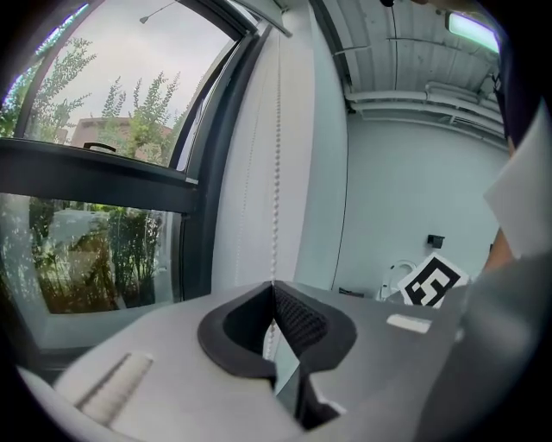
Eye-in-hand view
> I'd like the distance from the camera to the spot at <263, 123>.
10 inches.
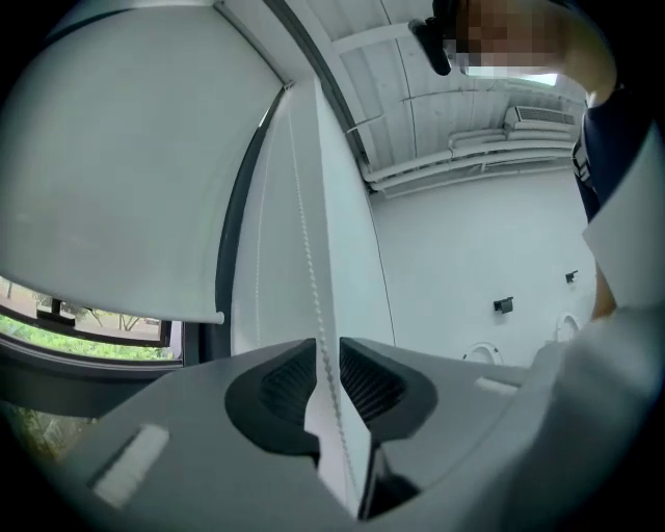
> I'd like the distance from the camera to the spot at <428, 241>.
61 inches.
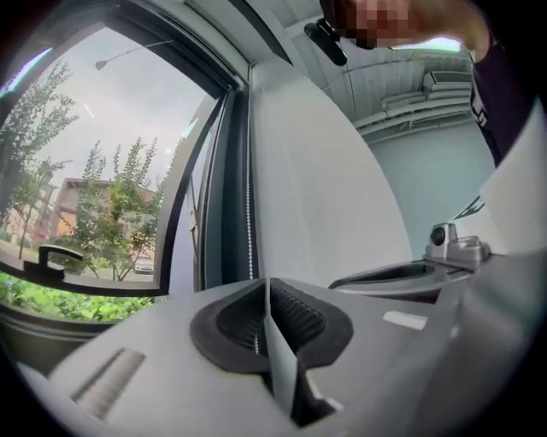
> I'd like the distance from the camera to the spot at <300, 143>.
10 inches.
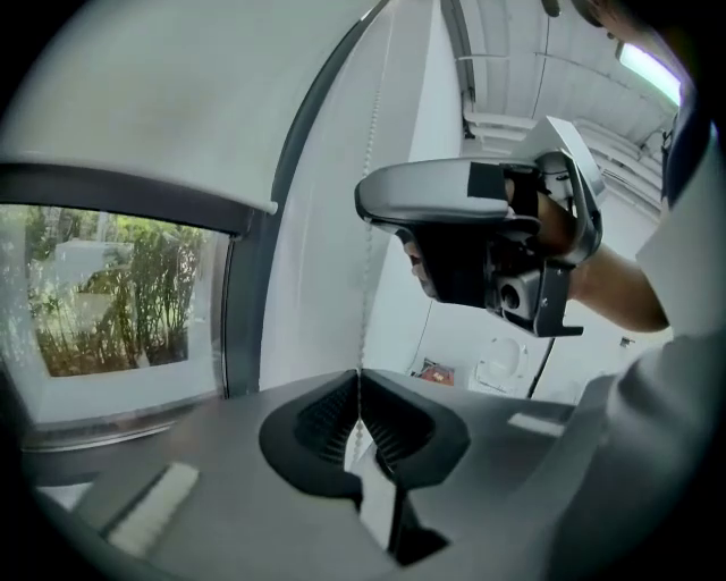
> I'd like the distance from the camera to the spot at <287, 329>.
12 inches.
